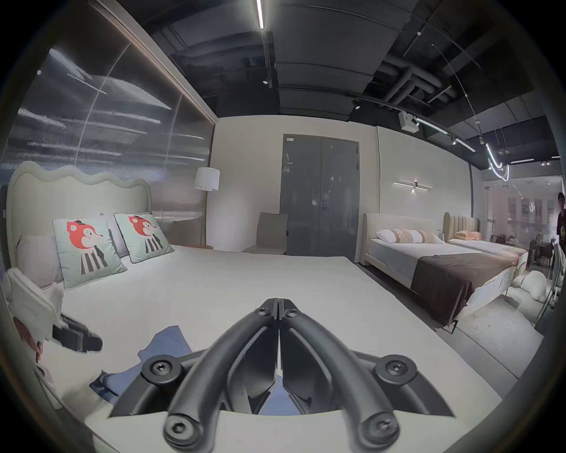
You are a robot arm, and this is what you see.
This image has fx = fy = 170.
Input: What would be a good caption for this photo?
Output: A robot gripper reaches over a white bed in a large room with more beds in the background.
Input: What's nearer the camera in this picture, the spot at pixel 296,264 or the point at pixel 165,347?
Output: point at pixel 165,347
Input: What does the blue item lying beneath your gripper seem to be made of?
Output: Fabric
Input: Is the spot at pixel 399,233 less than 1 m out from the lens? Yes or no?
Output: No.
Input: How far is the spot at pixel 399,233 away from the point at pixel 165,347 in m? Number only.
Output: 3.00
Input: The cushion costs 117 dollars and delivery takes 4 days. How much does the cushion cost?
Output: 117 dollars
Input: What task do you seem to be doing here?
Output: I seem to be handling a piece of blue cloth on a bed, perhaps to fold it or tidy it up.
